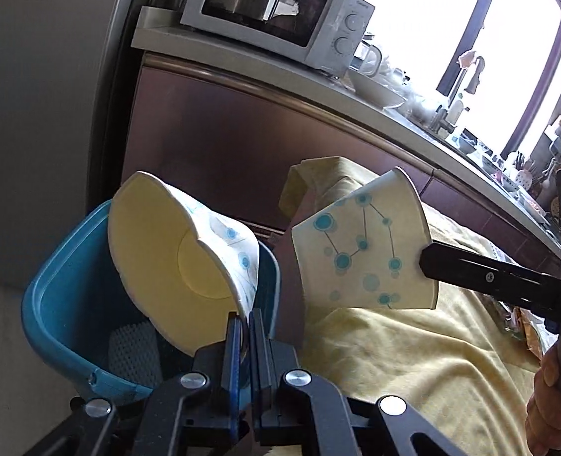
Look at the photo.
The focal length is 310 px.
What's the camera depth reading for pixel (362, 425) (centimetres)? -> 6.4 centimetres from the camera.
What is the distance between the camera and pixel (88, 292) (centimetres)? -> Estimated at 26.0 centimetres.
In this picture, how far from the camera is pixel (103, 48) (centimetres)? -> 36.5 centimetres, roughly.
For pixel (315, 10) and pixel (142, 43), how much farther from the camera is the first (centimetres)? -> Pixel (315, 10) is farther by 16.0 centimetres.
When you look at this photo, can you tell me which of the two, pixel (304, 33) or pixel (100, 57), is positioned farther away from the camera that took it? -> That would be pixel (304, 33).
